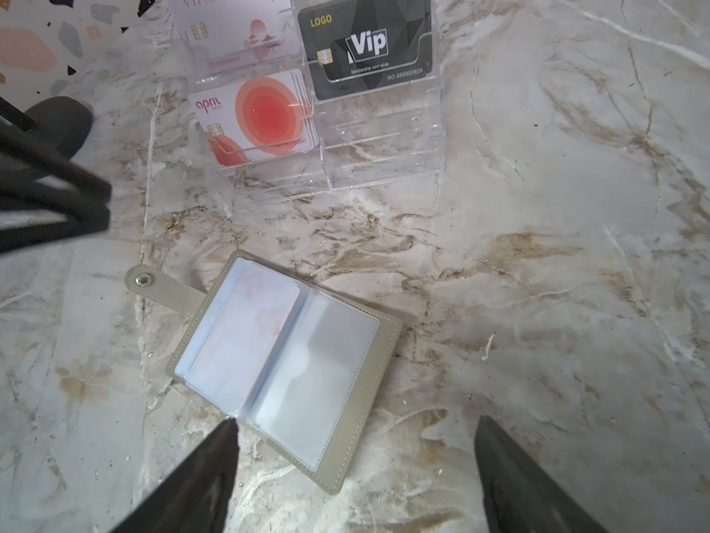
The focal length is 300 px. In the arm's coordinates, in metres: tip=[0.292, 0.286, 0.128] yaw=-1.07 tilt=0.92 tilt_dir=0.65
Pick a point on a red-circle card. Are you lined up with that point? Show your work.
Red-circle card: pixel (255, 117)
Spot straight below the gripper: (390, 427)
Gap right in the image ≈ -0.094 m
Gap up in the image ≈ 0.207 m
Image right, in the arm's axes = (cos(yaw), sin(yaw)) = (cos(-1.07), sin(-1.07)) = (0.480, -0.877)
Image up, in the arm's axes = (-sin(yaw), cos(yaw)) = (0.877, 0.480)
Move = gap right * image right + gap up * image up = -0.094 * (0.480, -0.877) + 0.207 * (0.877, 0.480) = (0.136, 0.182) m
New position = tip + move = (0.292, 0.286) + (0.136, 0.182) = (0.428, 0.468) m
Length of the move = sqrt(0.136^2 + 0.182^2) = 0.227 m
Lined up (within 0.02 m)? 0.227 >= 0.02, so no
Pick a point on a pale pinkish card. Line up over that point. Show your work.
Pale pinkish card: pixel (245, 341)
Spot straight below the gripper: (390, 427)
Gap right in the image ≈ -0.104 m
Gap up in the image ≈ 0.051 m
Image right, in the arm's axes = (cos(yaw), sin(yaw)) = (cos(-1.07), sin(-1.07)) = (0.480, -0.877)
Image up, in the arm's axes = (-sin(yaw), cos(yaw)) = (0.877, 0.480)
Move = gap right * image right + gap up * image up = -0.104 * (0.480, -0.877) + 0.051 * (0.877, 0.480) = (-0.005, 0.116) m
New position = tip + move = (0.292, 0.286) + (-0.005, 0.116) = (0.287, 0.402) m
Length of the move = sqrt((-0.005)^2 + 0.116^2) = 0.116 m
Already lined up (within 0.02 m)? 0.116 >= 0.02, so no
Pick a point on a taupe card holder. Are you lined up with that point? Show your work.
Taupe card holder: pixel (349, 447)
Spot straight below the gripper: (390, 427)
Gap right in the image ≈ -0.024 m
Gap up in the image ≈ -0.011 m
Image right, in the arm's axes = (cos(yaw), sin(yaw)) = (cos(-1.07), sin(-1.07)) = (0.480, -0.877)
Image up, in the arm's axes = (-sin(yaw), cos(yaw)) = (0.877, 0.480)
Move = gap right * image right + gap up * image up = -0.024 * (0.480, -0.877) + (-0.011) * (0.877, 0.480) = (-0.021, 0.016) m
New position = tip + move = (0.292, 0.286) + (-0.021, 0.016) = (0.271, 0.302) m
Length of the move = sqrt((-0.021)^2 + 0.016^2) = 0.026 m
Lined up (within 0.02 m)? 0.026 >= 0.02, so no
